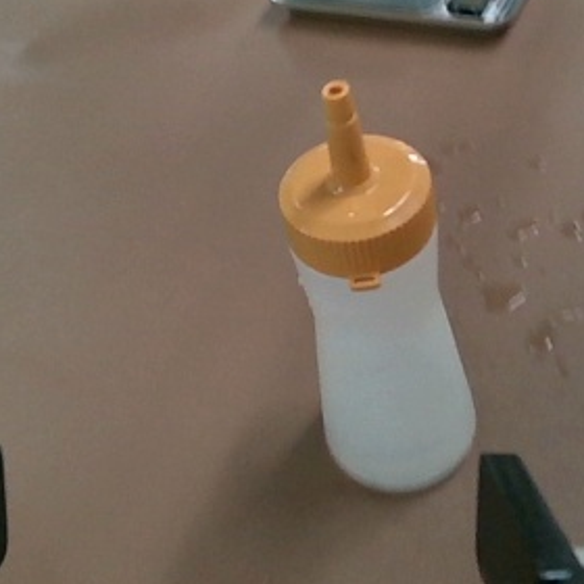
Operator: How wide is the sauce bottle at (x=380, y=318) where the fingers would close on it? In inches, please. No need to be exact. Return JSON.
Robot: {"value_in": 2}
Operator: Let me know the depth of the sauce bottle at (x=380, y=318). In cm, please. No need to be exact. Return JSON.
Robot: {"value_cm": 29}
